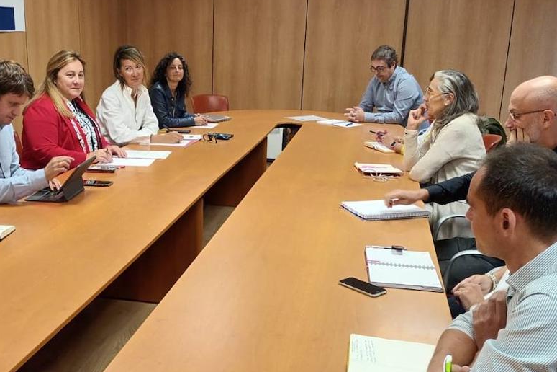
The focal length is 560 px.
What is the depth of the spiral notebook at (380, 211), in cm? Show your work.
Edges: (347, 211), (427, 208)
Physical span parallel to the image plane: about 36.3 cm
Span in the image = sqrt((427 - 347)^2 + (211 - 208)^2) = 80 px
Distance = focal length * physical span / span in the image = 560 * 36.3 / 80 = 254.1 cm
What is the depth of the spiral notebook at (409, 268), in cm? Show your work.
Edges: (365, 265), (438, 271)
Physical span parallel to the image plane: about 25.2 cm
Span in the image = sqrt((438 - 365)^2 + (271 - 265)^2) = 73 px
Distance = focal length * physical span / span in the image = 560 * 25.2 / 73 = 193.3 cm
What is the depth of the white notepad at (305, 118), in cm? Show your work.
Edges: (288, 119), (325, 118)
Physical span parallel to the image plane: about 36.3 cm
Span in the image = sqrt((325 - 288)^2 + (119 - 118)^2) = 37 px
Distance = focal length * physical span / span in the image = 560 * 36.3 / 37 = 549.4 cm
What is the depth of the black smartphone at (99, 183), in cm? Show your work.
Edges: (83, 183), (112, 183)
Physical span parallel to the image plane: about 15.3 cm
Span in the image = 112 - 83 = 29 px
Distance = focal length * physical span / span in the image = 560 * 15.3 / 29 = 295.4 cm
